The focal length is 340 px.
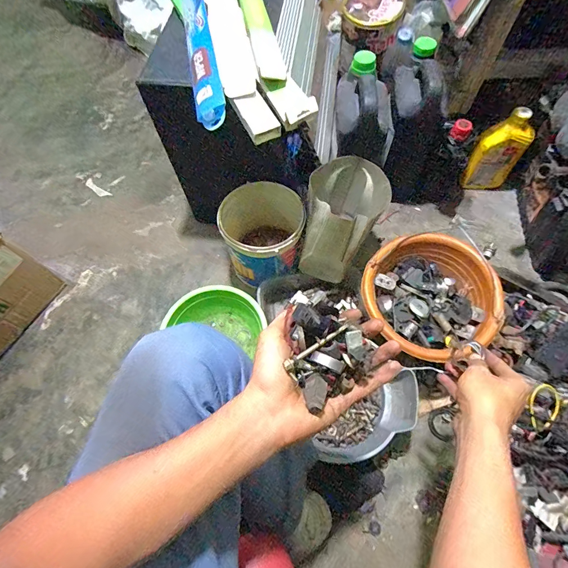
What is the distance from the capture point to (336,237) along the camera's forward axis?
2.188ft

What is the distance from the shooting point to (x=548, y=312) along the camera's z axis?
0.73 meters

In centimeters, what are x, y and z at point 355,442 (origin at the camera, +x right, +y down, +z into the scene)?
(14.0, 31.3, 67.2)

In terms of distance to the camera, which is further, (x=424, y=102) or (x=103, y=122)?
(x=103, y=122)

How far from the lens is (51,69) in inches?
49.10

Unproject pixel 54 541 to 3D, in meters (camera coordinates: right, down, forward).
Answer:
(-0.178, 0.200, 0.265)

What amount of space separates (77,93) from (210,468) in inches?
56.31

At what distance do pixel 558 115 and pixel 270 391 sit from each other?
0.84m

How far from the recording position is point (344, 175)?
791mm

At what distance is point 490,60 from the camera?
755 mm

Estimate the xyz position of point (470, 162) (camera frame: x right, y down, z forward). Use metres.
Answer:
(0.482, -0.315, 0.882)

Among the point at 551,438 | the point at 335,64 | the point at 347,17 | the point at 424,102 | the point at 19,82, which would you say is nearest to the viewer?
the point at 551,438

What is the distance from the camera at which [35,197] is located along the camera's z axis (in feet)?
3.32

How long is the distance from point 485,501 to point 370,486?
41.3 centimetres

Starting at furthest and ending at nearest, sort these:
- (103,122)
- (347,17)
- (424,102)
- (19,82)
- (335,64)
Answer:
(19,82)
(103,122)
(335,64)
(347,17)
(424,102)

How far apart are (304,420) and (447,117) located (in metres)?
0.76

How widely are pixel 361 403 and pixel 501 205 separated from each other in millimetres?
678

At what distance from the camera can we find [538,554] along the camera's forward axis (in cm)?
58.7

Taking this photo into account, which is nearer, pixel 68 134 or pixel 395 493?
pixel 395 493

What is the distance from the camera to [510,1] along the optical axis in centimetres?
68.0

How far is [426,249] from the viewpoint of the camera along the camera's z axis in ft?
2.40

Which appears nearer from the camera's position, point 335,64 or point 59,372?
point 59,372

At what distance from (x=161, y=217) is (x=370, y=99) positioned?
627mm
